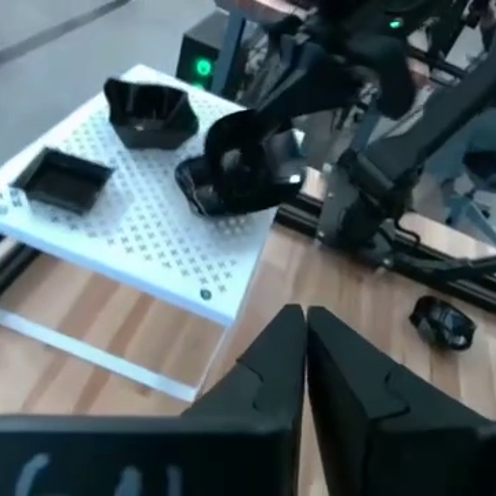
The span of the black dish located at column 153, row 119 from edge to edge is 85 millimeters.
